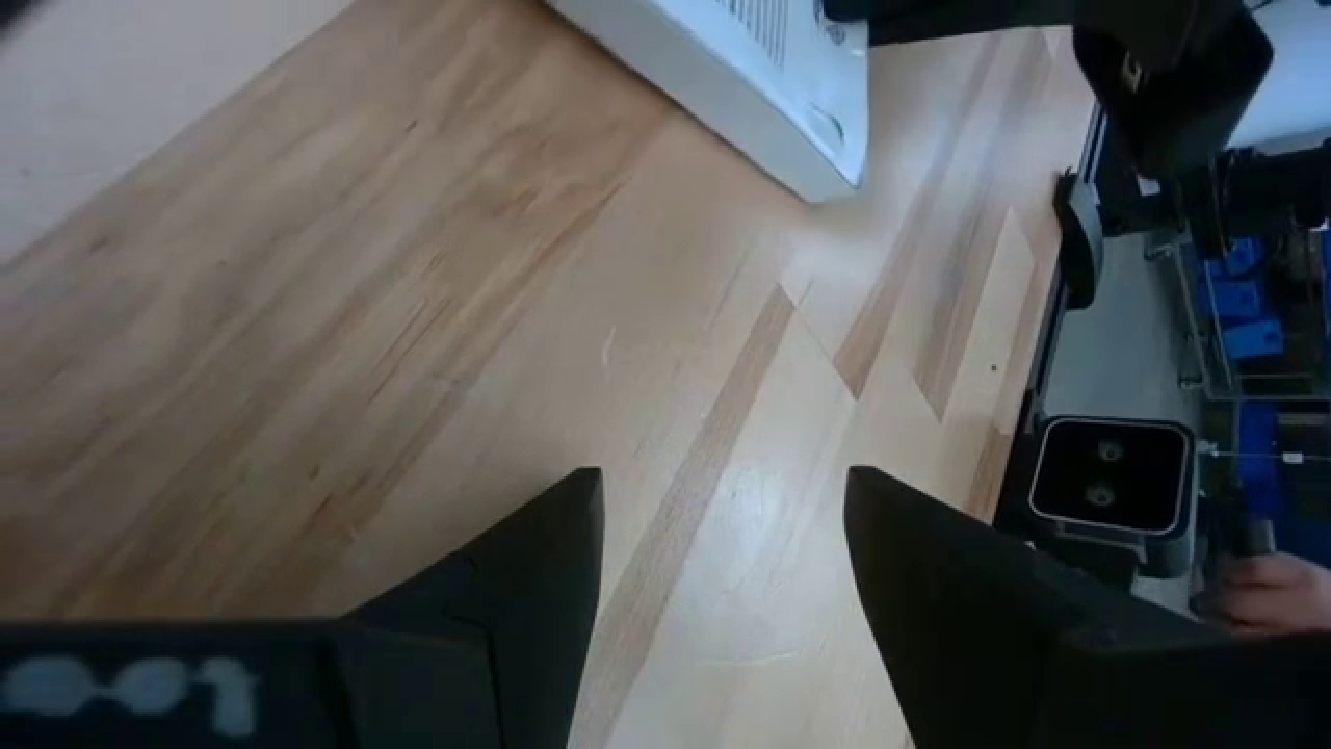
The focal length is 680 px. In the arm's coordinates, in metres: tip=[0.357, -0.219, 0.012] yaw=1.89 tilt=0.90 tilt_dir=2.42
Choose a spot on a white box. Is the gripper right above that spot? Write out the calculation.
White box: pixel (760, 63)
Going straight down, the gripper lands at: (643, 491)
Error right in the picture ≈ 0.014 m
Error up in the picture ≈ 0.081 m
Picture right, in the arm's axes = (cos(yaw), sin(yaw)) = (cos(1.89), sin(1.89)) = (-0.314, 0.949)
Picture up, in the arm's axes = (-sin(yaw), cos(yaw)) = (-0.949, -0.314)
Move = error right × picture right + error up × picture up = 0.014 × (-0.314, 0.949) + 0.081 × (-0.949, -0.314) = (-0.081, -0.012) m
Target = tip + move = (0.357, -0.219) + (-0.081, -0.012) = (0.276, -0.231) m
Distance to move = √((-0.081)² + (-0.012)²) = 0.082 m
Lined up (within 0.02 m)? 0.082 ≥ 0.02, so no
